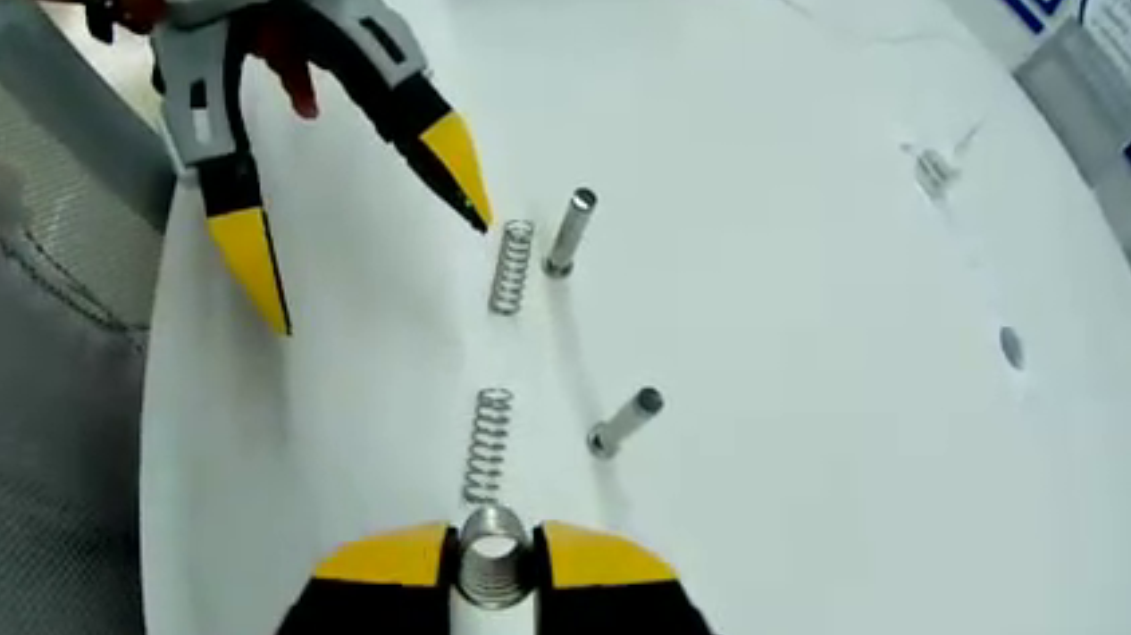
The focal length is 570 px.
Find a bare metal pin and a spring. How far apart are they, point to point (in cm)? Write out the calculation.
Bare metal pin: at (644, 403), depth ≈ 20.2 cm
Spring: at (521, 234), depth ≈ 29.6 cm
Offset across the image ≈ 7.9 cm
Depth offset = 29.6 − 20.2 = 9.4 cm
Total distance = √(offset across the image² + depth offset²) = √(7.9² + 9.4²) = 12.3 cm
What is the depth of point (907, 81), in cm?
50.5
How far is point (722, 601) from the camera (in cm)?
21.0
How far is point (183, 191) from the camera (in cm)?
29.5
